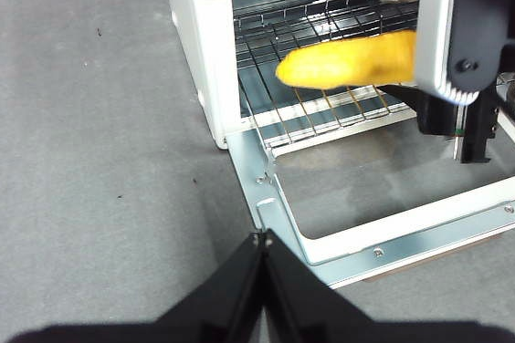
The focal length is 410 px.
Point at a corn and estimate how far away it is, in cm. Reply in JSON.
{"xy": [380, 58], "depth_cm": 26.4}
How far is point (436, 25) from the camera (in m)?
0.199
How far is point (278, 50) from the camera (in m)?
0.470
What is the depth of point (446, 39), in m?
0.198
